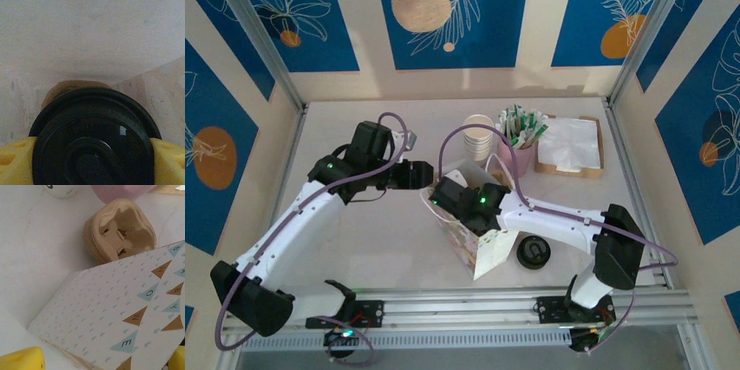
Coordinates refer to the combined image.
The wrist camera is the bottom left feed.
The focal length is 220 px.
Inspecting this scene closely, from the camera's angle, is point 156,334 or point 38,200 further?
point 38,200

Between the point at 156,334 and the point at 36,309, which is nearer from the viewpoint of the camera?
the point at 156,334

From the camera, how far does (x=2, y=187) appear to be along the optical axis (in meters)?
0.325

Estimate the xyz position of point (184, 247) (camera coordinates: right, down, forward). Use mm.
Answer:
(59, -20, 137)

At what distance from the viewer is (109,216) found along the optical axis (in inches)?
12.69

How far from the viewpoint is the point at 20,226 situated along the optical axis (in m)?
0.329

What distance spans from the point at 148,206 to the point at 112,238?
15.7 cm

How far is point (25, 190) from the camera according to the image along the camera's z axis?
1.118ft

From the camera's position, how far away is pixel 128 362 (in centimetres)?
9.6

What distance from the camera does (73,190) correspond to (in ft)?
1.105

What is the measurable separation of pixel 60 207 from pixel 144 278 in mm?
264

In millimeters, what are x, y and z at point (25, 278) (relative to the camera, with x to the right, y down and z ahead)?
(-98, 1, 322)

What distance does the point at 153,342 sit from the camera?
0.095 metres

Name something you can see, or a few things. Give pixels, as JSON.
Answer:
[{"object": "flag-patterned bag", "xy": [119, 304]}]

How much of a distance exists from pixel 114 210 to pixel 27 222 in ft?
0.440

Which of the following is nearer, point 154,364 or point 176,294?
point 154,364

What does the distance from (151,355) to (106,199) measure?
35.4cm

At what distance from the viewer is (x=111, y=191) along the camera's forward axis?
37.6cm
